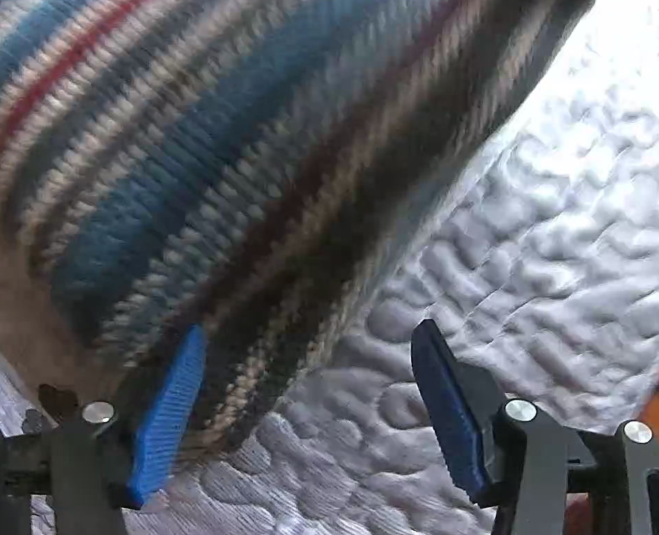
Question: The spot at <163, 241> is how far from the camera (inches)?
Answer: 5.0

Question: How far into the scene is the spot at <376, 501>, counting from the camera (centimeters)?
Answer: 17.7

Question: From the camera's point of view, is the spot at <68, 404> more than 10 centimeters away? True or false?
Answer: True.

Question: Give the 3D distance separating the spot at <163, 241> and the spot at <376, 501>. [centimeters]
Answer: 14.7

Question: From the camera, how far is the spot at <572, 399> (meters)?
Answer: 0.182

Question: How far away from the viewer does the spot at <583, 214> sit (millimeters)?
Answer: 196

